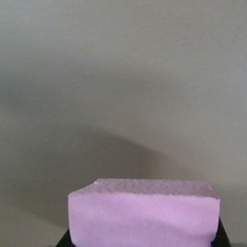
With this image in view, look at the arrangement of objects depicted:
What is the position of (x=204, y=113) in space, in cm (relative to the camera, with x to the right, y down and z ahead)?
(5.9, -0.7, 23.4)

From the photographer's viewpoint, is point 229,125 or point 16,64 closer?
point 229,125

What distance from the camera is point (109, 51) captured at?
24.2 centimetres

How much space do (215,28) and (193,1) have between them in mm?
25

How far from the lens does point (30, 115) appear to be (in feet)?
0.845

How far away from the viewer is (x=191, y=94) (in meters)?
0.234

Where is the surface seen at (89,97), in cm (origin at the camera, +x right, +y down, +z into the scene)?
(-2.4, -1.9, 24.8)

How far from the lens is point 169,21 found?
232 mm

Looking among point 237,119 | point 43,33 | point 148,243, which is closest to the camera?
point 148,243

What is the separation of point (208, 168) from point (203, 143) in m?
0.018

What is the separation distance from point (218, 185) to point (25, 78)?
0.163m

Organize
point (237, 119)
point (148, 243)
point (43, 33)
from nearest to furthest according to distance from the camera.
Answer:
point (148, 243) → point (237, 119) → point (43, 33)

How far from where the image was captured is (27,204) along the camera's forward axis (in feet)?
0.863

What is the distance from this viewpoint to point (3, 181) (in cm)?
26.6

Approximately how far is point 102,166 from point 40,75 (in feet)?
0.266

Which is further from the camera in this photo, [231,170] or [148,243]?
[231,170]

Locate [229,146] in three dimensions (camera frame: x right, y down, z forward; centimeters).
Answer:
(7.7, 1.7, 23.3)

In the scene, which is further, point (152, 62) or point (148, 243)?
point (152, 62)

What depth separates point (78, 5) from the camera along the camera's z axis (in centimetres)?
24.3

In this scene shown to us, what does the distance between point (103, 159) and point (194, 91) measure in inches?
3.26

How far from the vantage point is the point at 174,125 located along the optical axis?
239mm

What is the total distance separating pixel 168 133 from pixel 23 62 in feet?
0.393

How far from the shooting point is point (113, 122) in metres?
0.246
